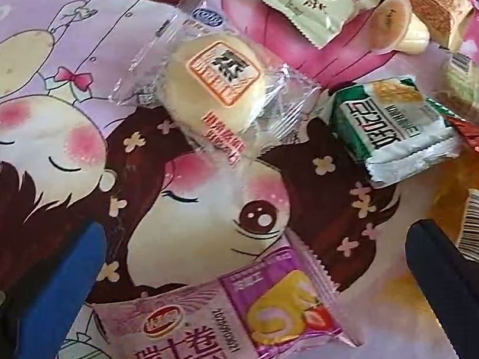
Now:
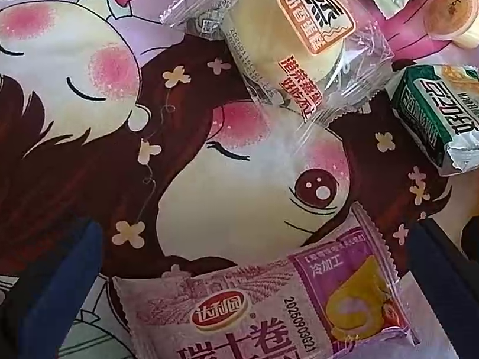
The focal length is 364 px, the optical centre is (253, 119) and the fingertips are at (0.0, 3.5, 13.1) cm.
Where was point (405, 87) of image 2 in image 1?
[336, 111]
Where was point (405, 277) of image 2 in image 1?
[354, 285]
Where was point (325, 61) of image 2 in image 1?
[240, 110]
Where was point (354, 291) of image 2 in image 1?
[273, 301]
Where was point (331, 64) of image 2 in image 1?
[245, 111]
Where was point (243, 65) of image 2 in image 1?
[180, 124]
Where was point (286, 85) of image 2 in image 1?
[209, 137]
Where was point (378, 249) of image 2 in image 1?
[309, 263]
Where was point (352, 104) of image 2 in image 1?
[279, 139]
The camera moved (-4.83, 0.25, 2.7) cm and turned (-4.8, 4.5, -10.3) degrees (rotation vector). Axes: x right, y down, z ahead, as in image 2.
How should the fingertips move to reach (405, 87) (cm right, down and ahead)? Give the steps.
Match in image 1: (336, 111)
Lens distortion: too large to triangulate
Depth by eye: about 18.2 cm
Right of the camera: about 8.1 cm
Down from the camera: about -1.7 cm
From the fingertips = (right, down, depth) - fingertips = (8.1, -1.7, 18.2) - (0.0, 3.5, 13.1) = (8.1, -5.2, 5.1) cm
If I closed now, would that point be between the fingertips? no
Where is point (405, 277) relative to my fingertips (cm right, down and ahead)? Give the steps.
Match in image 1: (354, 285)
Lens distortion: too large to triangulate
Depth by eye: about 14.9 cm
Right of the camera: about 7.2 cm
Down from the camera: about 7.4 cm
From the fingertips = (right, down, depth) - fingertips = (7.2, 7.4, 14.9) - (0.0, 3.5, 13.1) = (7.2, 3.9, 1.8) cm
If I closed now, would that point be between the fingertips? no
